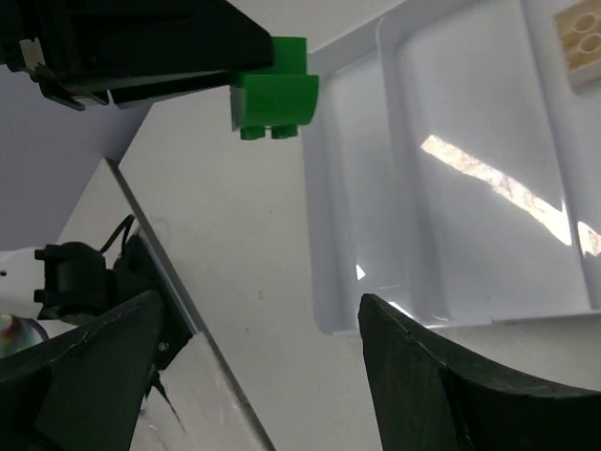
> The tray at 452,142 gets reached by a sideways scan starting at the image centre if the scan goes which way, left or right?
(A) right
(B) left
(A) right
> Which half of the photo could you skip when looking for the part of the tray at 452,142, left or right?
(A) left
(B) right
(A) left
